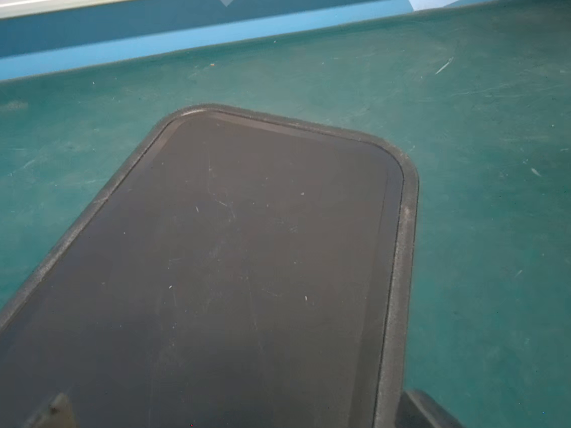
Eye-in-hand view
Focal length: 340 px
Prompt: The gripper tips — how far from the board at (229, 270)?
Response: Roughly 9.3 cm

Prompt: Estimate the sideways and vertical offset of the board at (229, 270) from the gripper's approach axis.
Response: Left: 0.4 cm; down: 3.0 cm

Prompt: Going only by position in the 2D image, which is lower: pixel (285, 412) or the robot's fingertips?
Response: Pixel (285, 412)

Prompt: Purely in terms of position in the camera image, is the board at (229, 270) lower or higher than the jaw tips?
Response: Higher

